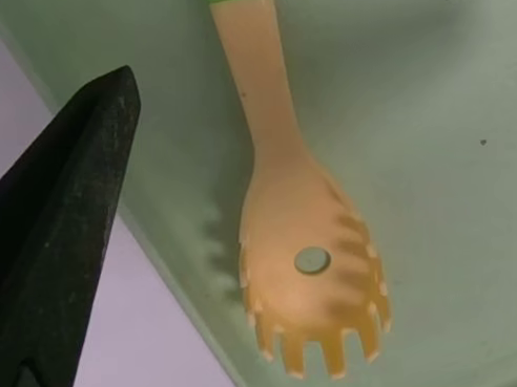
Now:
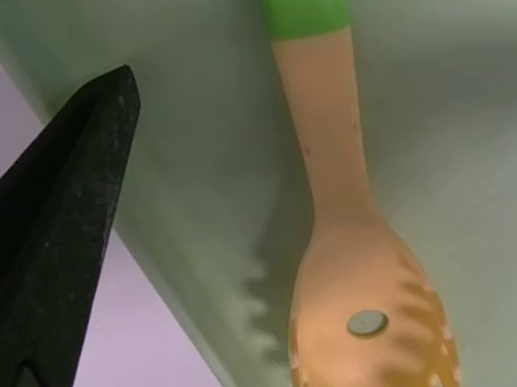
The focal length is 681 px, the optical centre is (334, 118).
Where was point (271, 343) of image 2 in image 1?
[231, 283]
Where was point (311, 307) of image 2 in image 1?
[260, 244]
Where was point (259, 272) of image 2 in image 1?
[215, 215]
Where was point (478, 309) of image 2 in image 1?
[409, 245]
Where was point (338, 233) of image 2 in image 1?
[275, 166]
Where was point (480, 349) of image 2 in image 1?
[415, 283]
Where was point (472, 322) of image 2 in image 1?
[404, 257]
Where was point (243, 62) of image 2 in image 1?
[191, 30]
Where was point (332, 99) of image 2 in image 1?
[261, 50]
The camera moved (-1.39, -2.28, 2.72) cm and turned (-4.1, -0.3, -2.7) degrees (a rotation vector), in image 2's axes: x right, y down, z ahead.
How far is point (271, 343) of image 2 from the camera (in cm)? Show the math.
In image 1: (231, 283)
Lens distortion: small
Corrected for the turn = (231, 283) rotated by (4.1, 0.3, 2.7) degrees = (230, 227)
Parallax in y = 227 − 343 = -116 px
Pixels from centre = 227 − 118 = 109 px
Depth = (focal length × move down − pixels from centre × move ahead) / parallax = (681 × (-2.28) − 109 × 2.72) / (-116) = (-1552.68 − 296.48) / (-116) = -1849.16 / (-116) = 15.9 cm
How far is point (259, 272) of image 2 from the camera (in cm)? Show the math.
In image 1: (215, 215)
Lens distortion: small
Corrected for the turn = (215, 215) rotated by (4.1, 0.3, 2.7) degrees = (216, 160)
Parallax in y = 160 − 272 = -112 px
Pixels from centre = 160 − 118 = 42 px
Depth = (focal length × move down − pixels from centre × move ahead) / parallax = (681 × (-2.28) − 42 × 2.72) / (-112) = (-1552.68 − 114.24) / (-112) = -1666.92 / (-112) = 14.9 cm
